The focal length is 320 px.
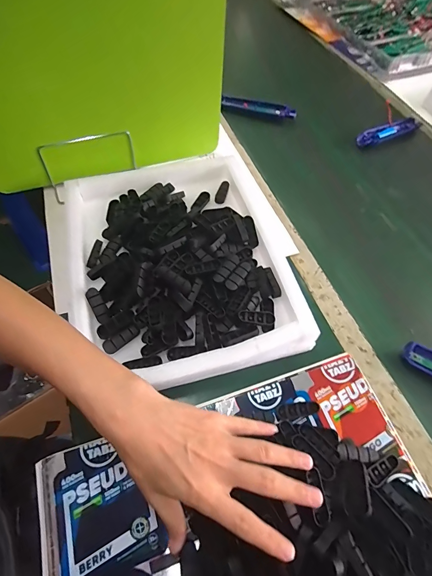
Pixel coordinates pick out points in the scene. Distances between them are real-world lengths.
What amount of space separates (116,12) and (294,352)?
0.414 metres

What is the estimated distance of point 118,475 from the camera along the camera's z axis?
0.319m

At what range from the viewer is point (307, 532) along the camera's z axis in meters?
0.273

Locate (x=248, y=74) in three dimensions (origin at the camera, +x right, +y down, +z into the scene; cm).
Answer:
(11.7, -78.5, 120.6)

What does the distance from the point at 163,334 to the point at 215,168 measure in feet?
1.060

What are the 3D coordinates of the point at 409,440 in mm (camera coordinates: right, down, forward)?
(222, 176, 366)

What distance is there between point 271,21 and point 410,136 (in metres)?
0.786

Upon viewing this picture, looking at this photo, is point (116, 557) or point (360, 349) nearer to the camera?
point (116, 557)

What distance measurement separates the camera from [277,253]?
0.437 m

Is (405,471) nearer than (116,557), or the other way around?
(116,557)

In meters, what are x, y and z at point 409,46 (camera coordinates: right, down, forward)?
(0.518, -0.647, 0.891)

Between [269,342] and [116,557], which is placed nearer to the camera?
[116,557]

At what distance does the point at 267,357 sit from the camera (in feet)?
1.282

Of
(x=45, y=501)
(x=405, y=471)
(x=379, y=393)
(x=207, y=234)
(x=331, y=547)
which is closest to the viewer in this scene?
(x=331, y=547)

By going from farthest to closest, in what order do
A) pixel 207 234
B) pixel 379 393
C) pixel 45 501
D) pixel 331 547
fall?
pixel 207 234 → pixel 379 393 → pixel 45 501 → pixel 331 547

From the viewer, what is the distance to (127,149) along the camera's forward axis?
1.859 feet

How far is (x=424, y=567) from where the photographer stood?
283mm

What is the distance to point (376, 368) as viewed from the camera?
1.353 ft

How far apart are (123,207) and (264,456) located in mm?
394

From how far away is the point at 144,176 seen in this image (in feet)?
1.741

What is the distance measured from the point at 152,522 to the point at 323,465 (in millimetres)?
176

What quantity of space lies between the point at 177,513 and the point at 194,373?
13.0cm

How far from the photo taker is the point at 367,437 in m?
0.354
